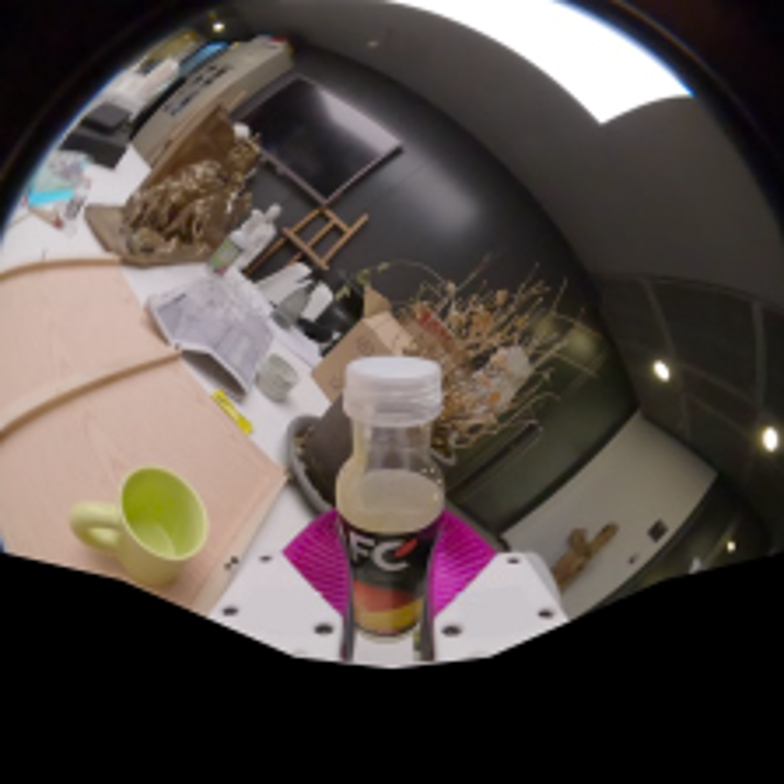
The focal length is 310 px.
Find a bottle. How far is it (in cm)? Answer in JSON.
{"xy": [390, 488], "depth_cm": 10.2}
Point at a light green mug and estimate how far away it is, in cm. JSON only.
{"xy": [159, 523], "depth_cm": 19.7}
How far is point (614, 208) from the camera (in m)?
1.390
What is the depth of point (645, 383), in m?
2.716
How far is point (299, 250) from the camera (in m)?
2.275
